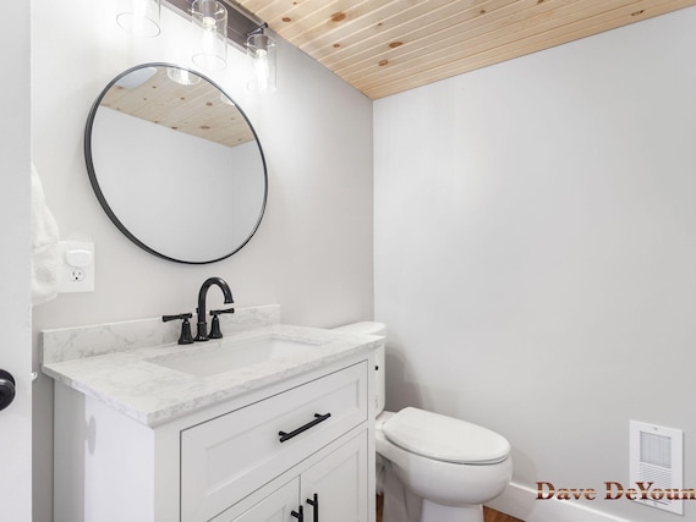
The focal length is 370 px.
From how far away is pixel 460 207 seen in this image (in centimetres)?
198

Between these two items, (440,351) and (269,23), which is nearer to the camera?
(269,23)

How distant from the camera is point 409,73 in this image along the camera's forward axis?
1967 mm

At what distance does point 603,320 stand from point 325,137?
1519mm

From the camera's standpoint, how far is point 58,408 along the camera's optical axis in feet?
3.01

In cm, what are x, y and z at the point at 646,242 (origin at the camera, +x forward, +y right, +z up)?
(157, 120, 7)

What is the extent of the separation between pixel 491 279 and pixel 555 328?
350 millimetres

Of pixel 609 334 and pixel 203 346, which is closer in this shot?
pixel 203 346

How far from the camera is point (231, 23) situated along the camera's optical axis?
1.43 m

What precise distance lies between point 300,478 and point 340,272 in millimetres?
1151

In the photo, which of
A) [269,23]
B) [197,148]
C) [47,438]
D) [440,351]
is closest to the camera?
[47,438]

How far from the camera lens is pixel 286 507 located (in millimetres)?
933

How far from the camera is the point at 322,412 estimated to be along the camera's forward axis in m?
1.06

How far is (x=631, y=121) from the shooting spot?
1.60 metres

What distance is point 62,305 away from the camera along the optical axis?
0.96 metres

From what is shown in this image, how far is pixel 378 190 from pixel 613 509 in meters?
1.85

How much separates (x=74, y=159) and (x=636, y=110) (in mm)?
2057

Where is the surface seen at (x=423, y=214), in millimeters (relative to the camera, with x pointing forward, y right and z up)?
(2089, 414, 258)

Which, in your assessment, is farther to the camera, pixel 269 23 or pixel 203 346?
pixel 269 23

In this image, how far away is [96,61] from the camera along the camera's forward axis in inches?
41.1

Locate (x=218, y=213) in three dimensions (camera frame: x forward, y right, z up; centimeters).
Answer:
(137, -49, 18)

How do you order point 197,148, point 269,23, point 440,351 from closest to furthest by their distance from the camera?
point 197,148 → point 269,23 → point 440,351

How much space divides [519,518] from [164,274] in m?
1.91
